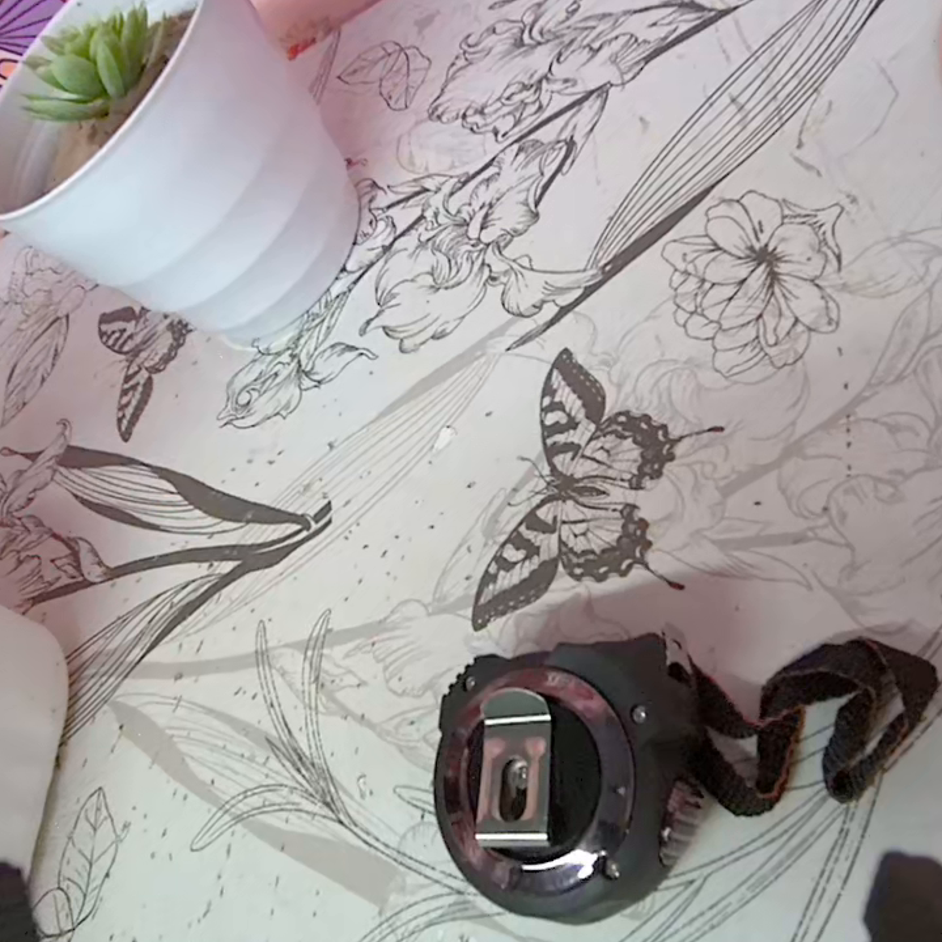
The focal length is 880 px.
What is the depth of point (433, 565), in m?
0.293
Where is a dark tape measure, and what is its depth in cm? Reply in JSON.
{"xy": [580, 762], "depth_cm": 20.4}
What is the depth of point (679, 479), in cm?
25.9
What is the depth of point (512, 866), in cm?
20.4
